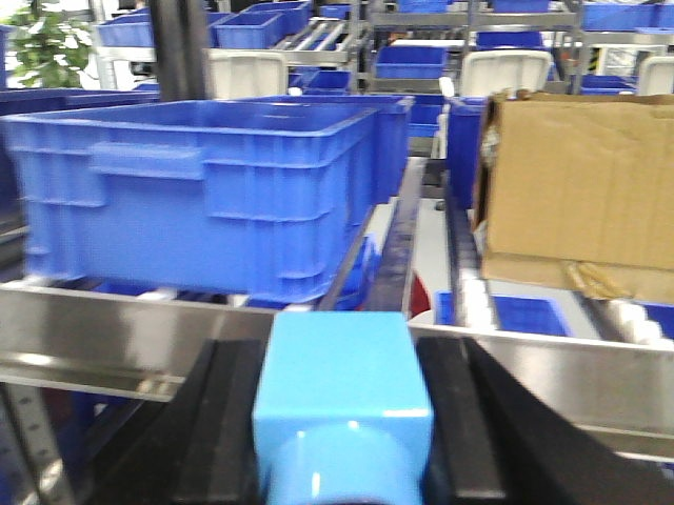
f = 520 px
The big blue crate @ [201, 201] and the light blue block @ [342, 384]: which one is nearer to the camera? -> The light blue block
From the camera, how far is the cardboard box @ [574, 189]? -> Approx. 0.50 m
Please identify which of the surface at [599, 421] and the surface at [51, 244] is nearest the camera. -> The surface at [599, 421]
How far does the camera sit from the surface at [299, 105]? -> Approx. 0.84 m
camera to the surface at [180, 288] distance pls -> Approx. 0.52 m
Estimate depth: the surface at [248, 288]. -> Approx. 0.49 m
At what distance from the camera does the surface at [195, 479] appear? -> Approx. 0.07 m
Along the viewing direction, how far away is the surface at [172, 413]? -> Approx. 0.08 m
